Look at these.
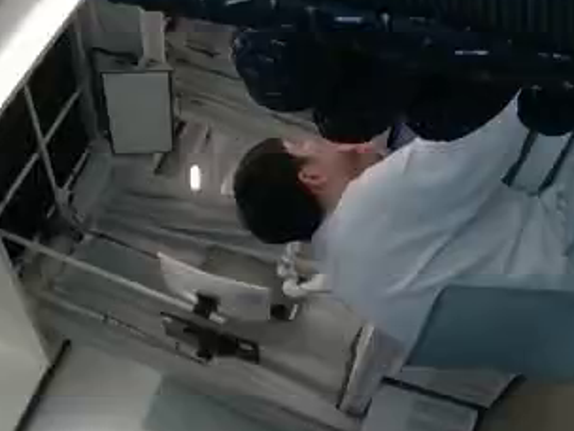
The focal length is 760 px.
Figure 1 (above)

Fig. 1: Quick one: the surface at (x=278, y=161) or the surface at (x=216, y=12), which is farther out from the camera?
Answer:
the surface at (x=278, y=161)
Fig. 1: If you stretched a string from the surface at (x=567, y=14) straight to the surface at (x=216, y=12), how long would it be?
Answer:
3.9cm
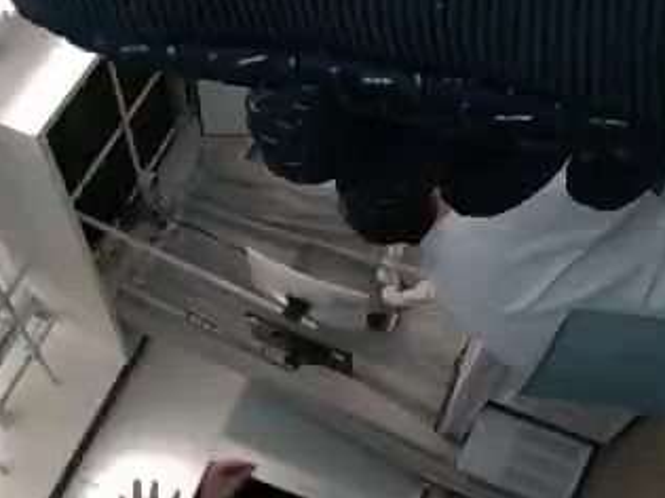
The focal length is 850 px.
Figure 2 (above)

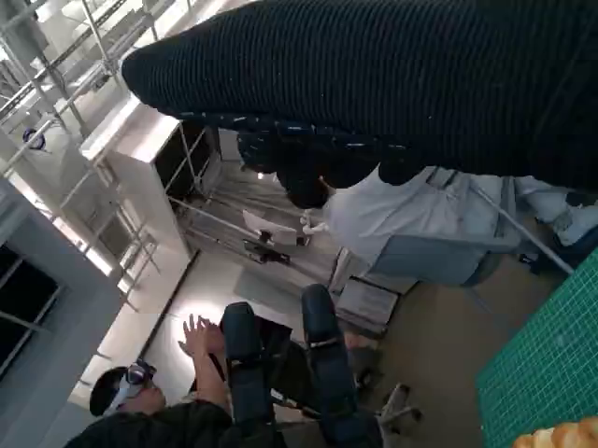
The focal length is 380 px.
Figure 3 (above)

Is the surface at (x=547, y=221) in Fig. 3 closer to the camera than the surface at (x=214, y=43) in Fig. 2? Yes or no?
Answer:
no
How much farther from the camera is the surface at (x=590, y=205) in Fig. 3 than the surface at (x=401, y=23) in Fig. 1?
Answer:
125.3cm
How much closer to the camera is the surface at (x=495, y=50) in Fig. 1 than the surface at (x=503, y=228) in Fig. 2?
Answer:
105.2cm
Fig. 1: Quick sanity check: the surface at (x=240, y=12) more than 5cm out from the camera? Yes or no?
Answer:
yes
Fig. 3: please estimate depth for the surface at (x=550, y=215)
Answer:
133.5cm
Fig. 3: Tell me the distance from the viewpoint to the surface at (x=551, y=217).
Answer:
133.6cm
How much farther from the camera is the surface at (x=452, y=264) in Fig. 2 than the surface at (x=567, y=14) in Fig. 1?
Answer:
112.6cm
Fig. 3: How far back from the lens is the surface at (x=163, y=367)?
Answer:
409.7cm
